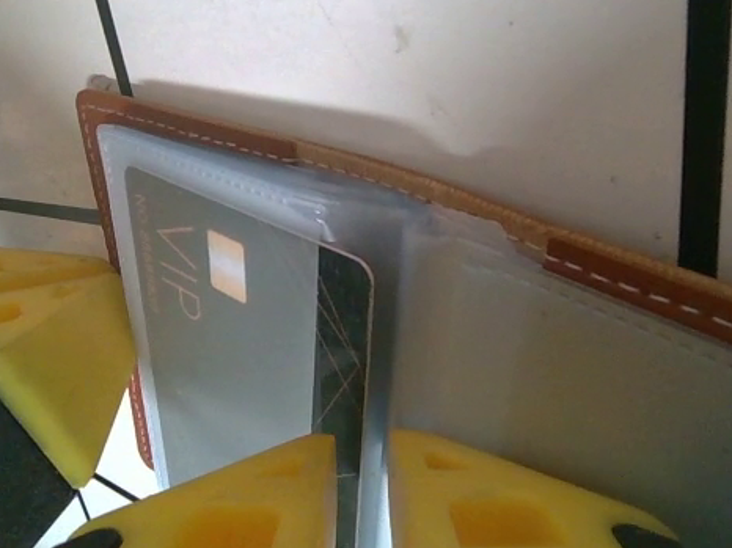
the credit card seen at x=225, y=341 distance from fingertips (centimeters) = 3.7
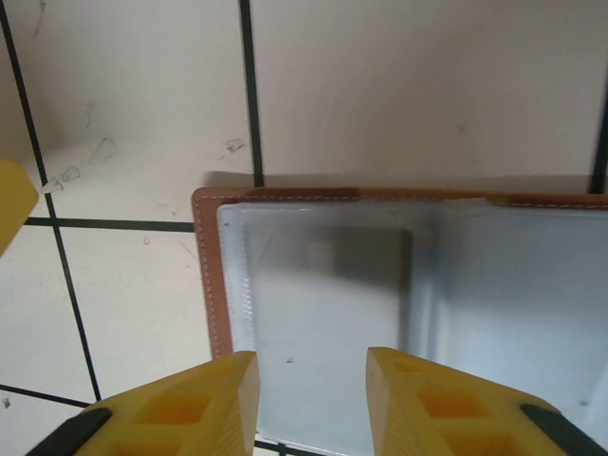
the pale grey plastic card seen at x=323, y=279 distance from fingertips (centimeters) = 3.6
